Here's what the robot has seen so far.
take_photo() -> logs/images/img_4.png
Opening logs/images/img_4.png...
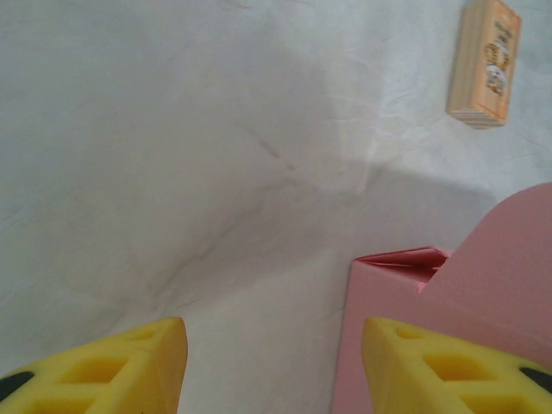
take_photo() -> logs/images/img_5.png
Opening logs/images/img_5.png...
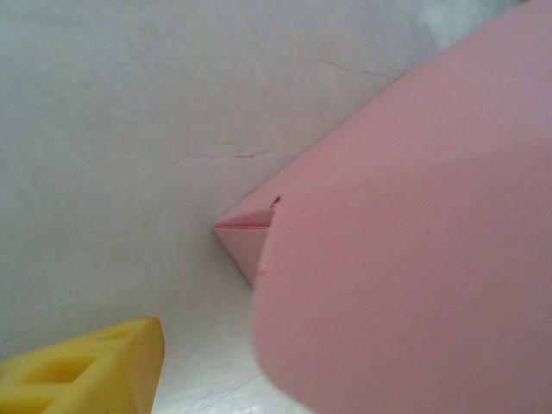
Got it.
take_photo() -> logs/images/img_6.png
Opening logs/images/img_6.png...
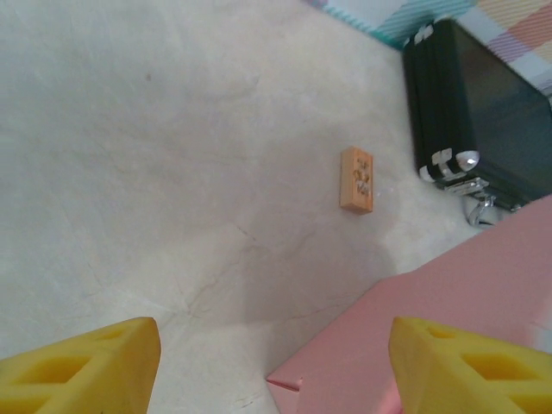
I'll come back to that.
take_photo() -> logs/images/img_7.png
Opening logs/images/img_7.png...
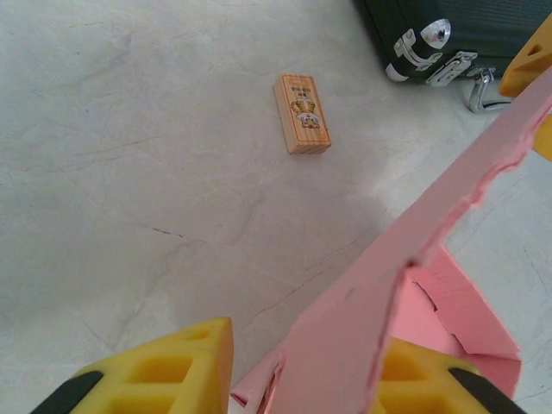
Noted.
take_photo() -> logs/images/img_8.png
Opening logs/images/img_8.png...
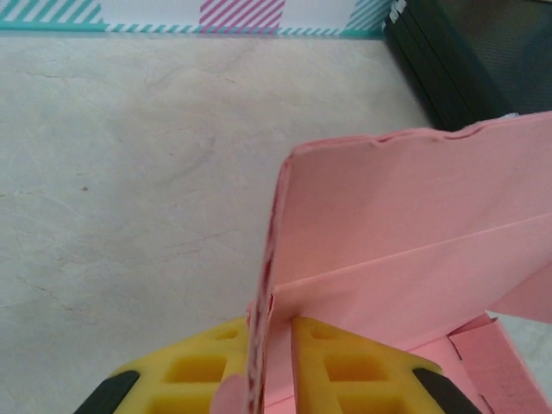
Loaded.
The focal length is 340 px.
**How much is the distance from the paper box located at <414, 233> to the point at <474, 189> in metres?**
A straight line from the paper box located at <414, 233> to the point at <474, 189> would be 0.018 meters long.

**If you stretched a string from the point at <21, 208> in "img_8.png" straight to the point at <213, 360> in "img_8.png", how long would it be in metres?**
The estimated distance from the point at <213, 360> in "img_8.png" to the point at <21, 208> in "img_8.png" is 0.191 meters.

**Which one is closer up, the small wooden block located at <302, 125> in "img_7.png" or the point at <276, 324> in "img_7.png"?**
In the comparison between the small wooden block located at <302, 125> in "img_7.png" and the point at <276, 324> in "img_7.png", the closer to the camera is the point at <276, 324> in "img_7.png".

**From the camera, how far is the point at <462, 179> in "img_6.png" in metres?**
Relative to the camera, the point at <462, 179> in "img_6.png" sits at a depth of 0.377 meters.

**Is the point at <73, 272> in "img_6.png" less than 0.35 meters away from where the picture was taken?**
yes

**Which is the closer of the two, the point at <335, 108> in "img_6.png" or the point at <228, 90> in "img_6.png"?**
Looking at the point at <335, 108> in "img_6.png" and the point at <228, 90> in "img_6.png", what sits nearer the lens is the point at <228, 90> in "img_6.png".

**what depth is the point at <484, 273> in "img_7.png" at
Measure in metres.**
Seen from the camera, the point at <484, 273> in "img_7.png" lies at a depth of 0.280 meters.

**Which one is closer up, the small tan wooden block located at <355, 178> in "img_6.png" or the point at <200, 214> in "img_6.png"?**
When the small tan wooden block located at <355, 178> in "img_6.png" and the point at <200, 214> in "img_6.png" are compared by distance to the camera, the closer is the point at <200, 214> in "img_6.png".

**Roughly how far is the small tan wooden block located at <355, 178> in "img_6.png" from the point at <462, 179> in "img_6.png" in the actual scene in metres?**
The distance separating the small tan wooden block located at <355, 178> in "img_6.png" and the point at <462, 179> in "img_6.png" is roughly 0.152 meters.

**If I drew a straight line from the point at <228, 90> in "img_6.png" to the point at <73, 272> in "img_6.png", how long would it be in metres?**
The actual distance between the point at <228, 90> in "img_6.png" and the point at <73, 272> in "img_6.png" is close to 0.177 meters.

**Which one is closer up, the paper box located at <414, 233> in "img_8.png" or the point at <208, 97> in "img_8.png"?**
Out of the paper box located at <414, 233> in "img_8.png" and the point at <208, 97> in "img_8.png", closest to the camera is the paper box located at <414, 233> in "img_8.png".

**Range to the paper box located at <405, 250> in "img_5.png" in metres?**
The camera is separated from the paper box located at <405, 250> in "img_5.png" by 0.064 meters.

